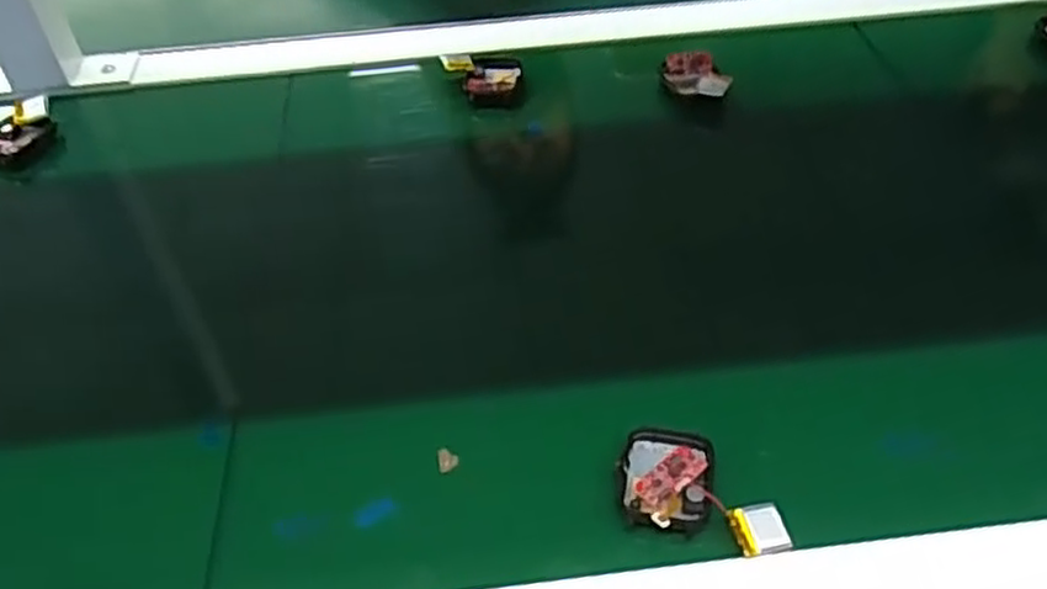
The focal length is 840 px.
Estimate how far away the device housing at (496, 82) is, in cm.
56.6
